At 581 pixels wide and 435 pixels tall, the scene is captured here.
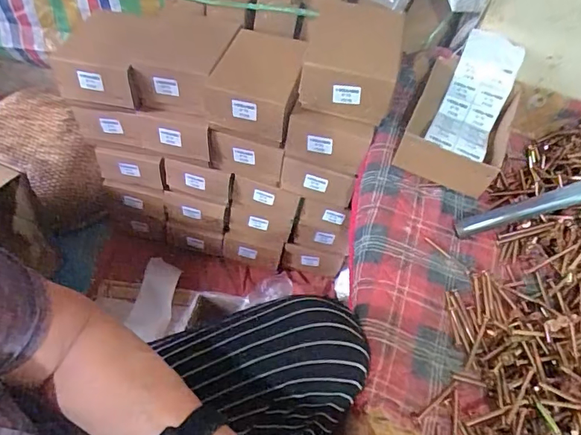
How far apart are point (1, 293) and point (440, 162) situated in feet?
1.722

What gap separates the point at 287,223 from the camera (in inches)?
35.72

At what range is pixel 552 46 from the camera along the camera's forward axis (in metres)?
0.685

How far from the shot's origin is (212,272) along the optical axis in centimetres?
105.5

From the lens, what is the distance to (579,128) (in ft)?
2.430

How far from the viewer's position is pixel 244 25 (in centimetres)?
79.6

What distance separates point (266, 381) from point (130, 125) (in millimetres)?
545

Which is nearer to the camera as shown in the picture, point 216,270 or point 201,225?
point 201,225

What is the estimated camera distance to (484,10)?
2.164 feet

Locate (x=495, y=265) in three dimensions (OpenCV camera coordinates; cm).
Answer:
(26.5, 6.2, 57.2)

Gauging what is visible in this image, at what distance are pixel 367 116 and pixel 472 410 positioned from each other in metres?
0.421

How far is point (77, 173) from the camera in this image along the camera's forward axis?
38.14 inches

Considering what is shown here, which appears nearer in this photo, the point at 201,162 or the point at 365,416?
the point at 365,416

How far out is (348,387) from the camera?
0.411 m

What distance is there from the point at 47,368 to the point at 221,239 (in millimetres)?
666

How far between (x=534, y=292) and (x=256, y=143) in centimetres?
46.1

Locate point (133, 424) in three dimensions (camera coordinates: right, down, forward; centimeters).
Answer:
(-10.8, 14.4, 30.9)

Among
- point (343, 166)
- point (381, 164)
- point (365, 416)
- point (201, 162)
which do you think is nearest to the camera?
point (365, 416)

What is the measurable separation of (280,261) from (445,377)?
56.5 centimetres

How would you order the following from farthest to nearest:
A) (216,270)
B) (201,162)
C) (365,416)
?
(216,270) > (201,162) > (365,416)

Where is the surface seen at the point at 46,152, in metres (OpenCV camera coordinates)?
(-0.526, -0.141, 0.963)

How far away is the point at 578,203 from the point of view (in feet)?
1.818
